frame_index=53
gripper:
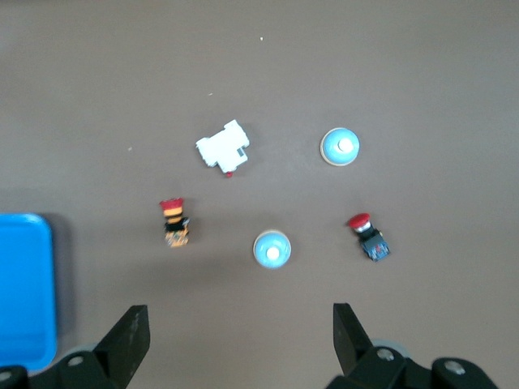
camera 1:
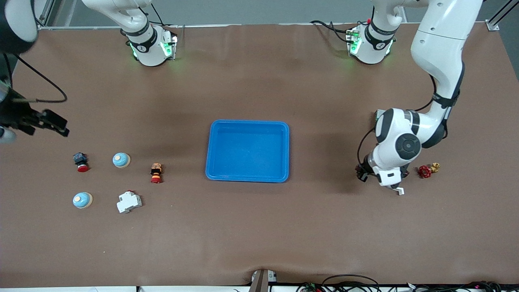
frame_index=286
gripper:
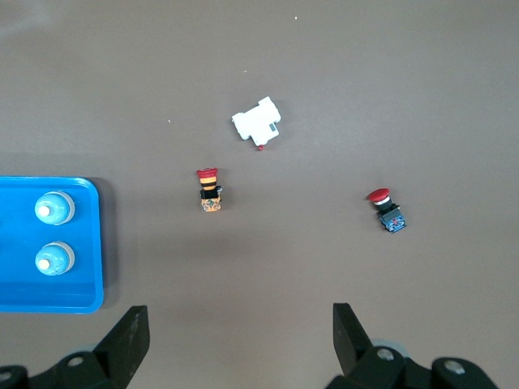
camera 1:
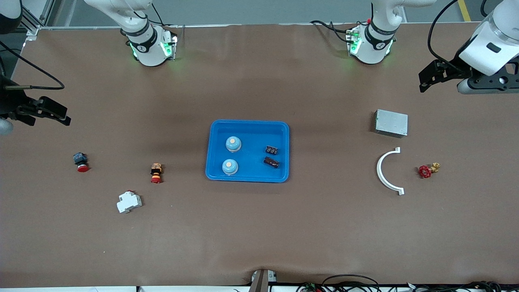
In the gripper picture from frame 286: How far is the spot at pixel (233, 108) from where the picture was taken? 0.573 meters
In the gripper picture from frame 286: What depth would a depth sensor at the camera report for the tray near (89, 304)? 0.601 meters
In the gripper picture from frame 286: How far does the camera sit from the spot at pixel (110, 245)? 0.613 meters
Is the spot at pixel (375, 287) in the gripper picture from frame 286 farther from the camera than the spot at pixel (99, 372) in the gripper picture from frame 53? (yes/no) yes
